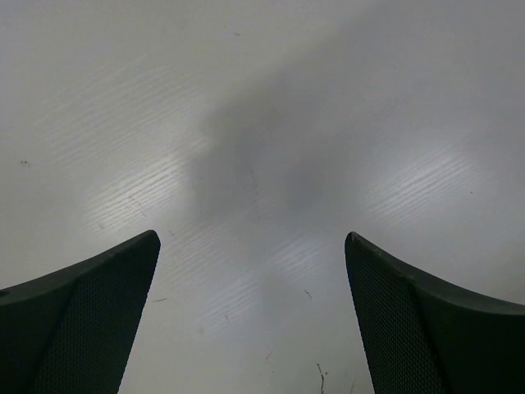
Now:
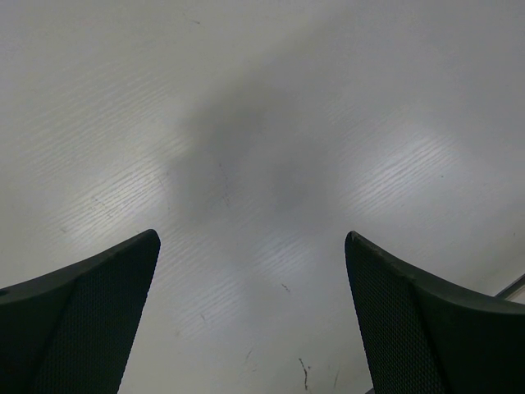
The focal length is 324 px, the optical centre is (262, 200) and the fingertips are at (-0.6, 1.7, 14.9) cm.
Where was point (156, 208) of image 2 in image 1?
[187, 210]
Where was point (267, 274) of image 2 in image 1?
[290, 279]
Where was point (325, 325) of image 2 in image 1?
[344, 333]
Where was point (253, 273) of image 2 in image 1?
[277, 278]
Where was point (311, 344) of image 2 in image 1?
[329, 350]
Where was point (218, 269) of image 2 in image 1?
[244, 272]
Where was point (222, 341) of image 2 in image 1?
[244, 341]
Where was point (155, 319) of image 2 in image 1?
[181, 316]
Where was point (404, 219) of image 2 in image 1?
[429, 233]
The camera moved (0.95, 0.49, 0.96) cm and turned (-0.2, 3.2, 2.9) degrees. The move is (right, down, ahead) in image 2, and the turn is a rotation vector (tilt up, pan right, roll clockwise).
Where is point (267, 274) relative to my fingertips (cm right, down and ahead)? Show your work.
Same point in image 1: (290, 279)
Lens distortion: small
With the camera's turn undone = (290, 279) rotated by (0.2, -3.2, -2.9) degrees = (276, 276)
Shift in x = 276 - 267 = 9 px, too small to triangulate
Estimated depth ≈ 31.3 cm
Right of the camera = (x - centre x) · depth / focal length = (267 - 262) · 31.3 / 324 = 0.5 cm
Down from the camera = (y - centre y) · depth / focal length = (274 - 200) · 31.3 / 324 = 7.1 cm
Offset = (right, down, depth) - fingertips = (0.5, 7.1, 31.3) - (-0.6, 1.7, 14.9) = (1.1, 5.4, 16.4) cm
If I closed now, would that point be between the fingertips? no
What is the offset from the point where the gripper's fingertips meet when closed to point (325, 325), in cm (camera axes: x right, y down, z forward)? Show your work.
Same point in image 1: (344, 333)
Lens distortion: small
With the camera's turn undone = (344, 333) rotated by (0.2, -3.2, -2.9) degrees = (331, 326)
Shift in x = 331 - 325 = 6 px, too small to triangulate
Estimated depth ≈ 33.5 cm
Right of the camera ≈ 6.5 cm
Down from the camera ≈ 13.1 cm
Offset = (right, down, depth) - fingertips = (6.5, 13.1, 33.5) - (-0.6, 1.7, 14.9) = (7.1, 11.4, 18.6) cm
If I closed now, would that point be between the fingertips? no
